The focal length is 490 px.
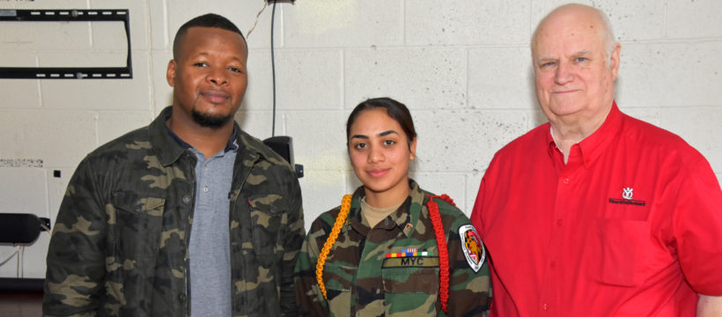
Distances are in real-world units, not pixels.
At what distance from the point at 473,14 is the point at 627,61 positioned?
2.23 ft

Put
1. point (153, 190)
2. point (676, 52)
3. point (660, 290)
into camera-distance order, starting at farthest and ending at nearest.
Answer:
point (676, 52)
point (153, 190)
point (660, 290)

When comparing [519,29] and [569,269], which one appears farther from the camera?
[519,29]

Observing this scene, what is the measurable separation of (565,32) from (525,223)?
535 millimetres

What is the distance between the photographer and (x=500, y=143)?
2205mm

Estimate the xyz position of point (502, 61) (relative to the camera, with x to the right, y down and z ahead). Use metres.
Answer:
(0.62, -0.43, 2.17)

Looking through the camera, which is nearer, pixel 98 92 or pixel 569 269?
pixel 569 269

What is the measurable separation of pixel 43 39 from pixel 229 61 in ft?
4.54

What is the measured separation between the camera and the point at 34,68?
236 cm

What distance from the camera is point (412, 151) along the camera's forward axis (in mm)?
1543

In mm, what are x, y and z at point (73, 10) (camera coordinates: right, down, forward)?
(-1344, -694, 2311)

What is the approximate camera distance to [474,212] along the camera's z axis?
1.67 metres

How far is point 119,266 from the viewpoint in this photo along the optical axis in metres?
1.42

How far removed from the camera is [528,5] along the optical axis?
2123 millimetres

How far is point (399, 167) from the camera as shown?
57.8 inches

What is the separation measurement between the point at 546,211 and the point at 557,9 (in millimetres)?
559

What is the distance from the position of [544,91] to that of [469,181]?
935 millimetres

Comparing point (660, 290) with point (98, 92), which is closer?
point (660, 290)

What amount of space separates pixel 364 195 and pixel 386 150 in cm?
21

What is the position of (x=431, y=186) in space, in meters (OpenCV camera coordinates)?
(0.32, 0.13, 2.26)

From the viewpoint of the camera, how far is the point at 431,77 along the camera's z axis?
2197 mm

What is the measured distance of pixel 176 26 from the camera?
2.29m

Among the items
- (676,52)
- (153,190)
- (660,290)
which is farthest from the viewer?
(676,52)
